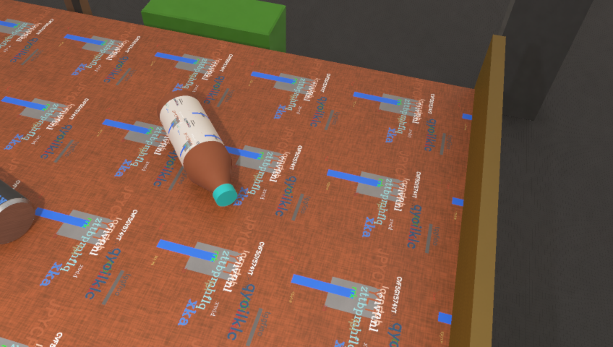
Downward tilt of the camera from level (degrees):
50
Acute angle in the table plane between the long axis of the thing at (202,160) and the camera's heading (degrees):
30
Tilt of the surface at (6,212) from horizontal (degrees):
90
